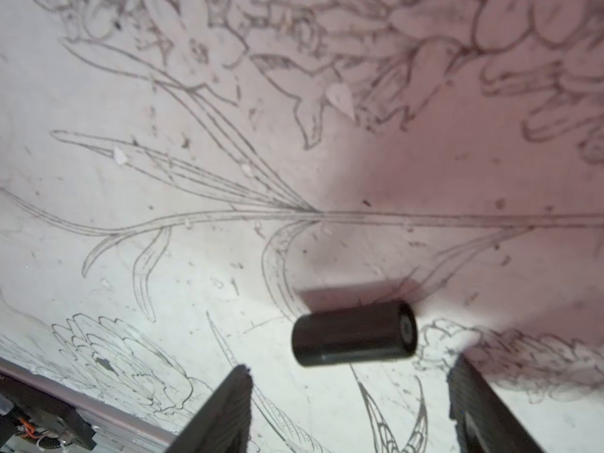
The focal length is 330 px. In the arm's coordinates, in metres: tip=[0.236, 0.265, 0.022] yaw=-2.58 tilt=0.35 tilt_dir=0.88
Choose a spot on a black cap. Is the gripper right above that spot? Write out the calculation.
Black cap: at (354, 333)
Going straight down, the gripper lands at: (359, 342)
Gap right in the image ≈ 0.001 m
Gap up in the image ≈ 0.016 m
Image right, in the arm's axes = (cos(yaw), sin(yaw)) = (cos(-2.58), sin(-2.58)) = (-0.846, -0.533)
Image up, in the arm's axes = (-sin(yaw), cos(yaw)) = (0.533, -0.846)
Move = gap right · image right + gap up · image up = 0.001 · (-0.846, -0.533) + 0.016 · (0.533, -0.846) = (0.008, -0.014) m
Goal = tip + move = (0.236, 0.265) + (0.008, -0.014) = (0.244, 0.251) m
Length of the move = √(0.008² + (-0.014)²) = 0.016 m
Lined up (within 0.02 m)? 0.016 < 0.02, so yes
